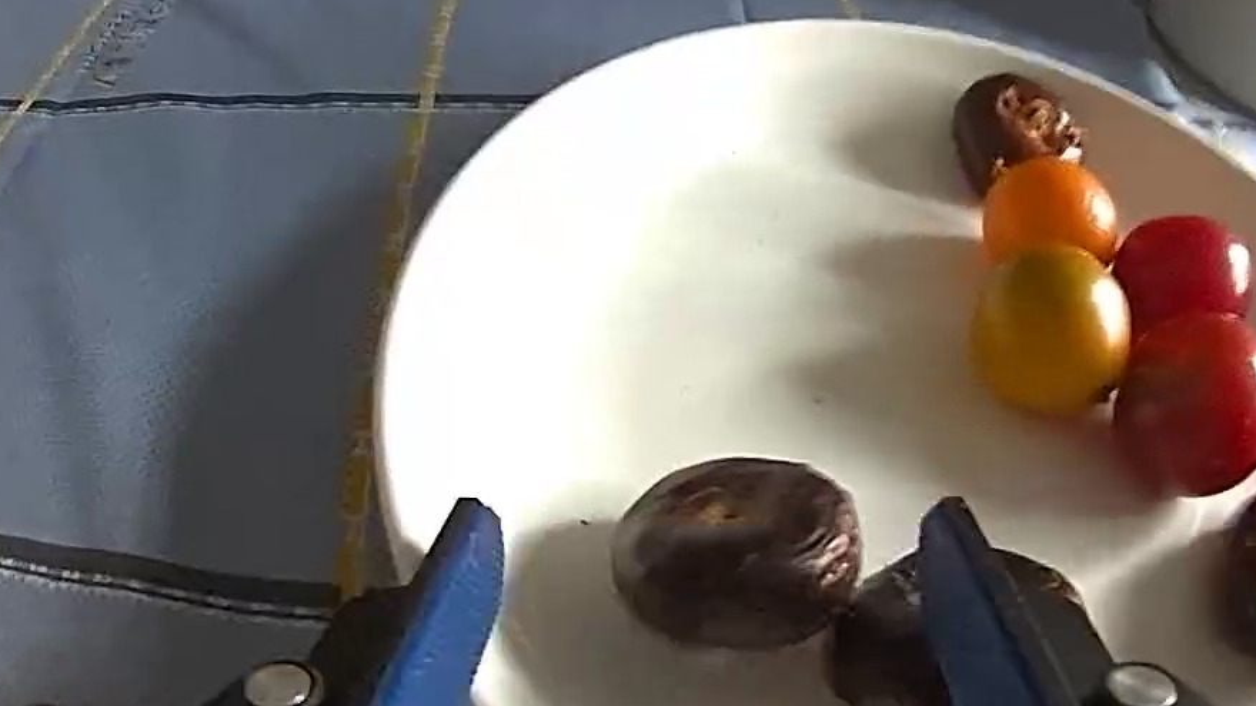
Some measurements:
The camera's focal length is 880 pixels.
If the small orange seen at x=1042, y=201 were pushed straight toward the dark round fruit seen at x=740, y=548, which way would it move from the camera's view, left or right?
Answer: Left.
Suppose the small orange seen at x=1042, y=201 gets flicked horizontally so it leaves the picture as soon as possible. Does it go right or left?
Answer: Right.
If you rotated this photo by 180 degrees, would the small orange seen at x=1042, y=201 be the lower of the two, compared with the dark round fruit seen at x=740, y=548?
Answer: Yes.
